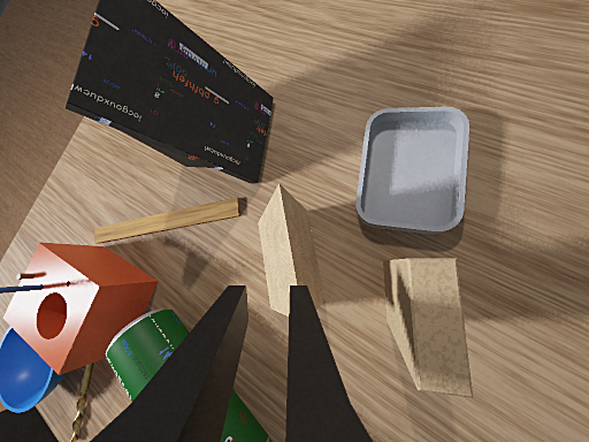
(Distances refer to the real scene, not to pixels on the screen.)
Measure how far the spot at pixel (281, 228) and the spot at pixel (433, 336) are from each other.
0.088 meters
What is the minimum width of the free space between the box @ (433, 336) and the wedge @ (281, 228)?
0.045 meters
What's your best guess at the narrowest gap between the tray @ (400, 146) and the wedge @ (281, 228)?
0.040 meters
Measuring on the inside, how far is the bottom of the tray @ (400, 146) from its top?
0.013 meters
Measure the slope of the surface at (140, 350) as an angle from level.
30°
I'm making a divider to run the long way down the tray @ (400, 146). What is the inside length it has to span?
0.086 meters
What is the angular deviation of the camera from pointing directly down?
19°
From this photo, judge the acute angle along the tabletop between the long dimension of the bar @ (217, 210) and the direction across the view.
7°
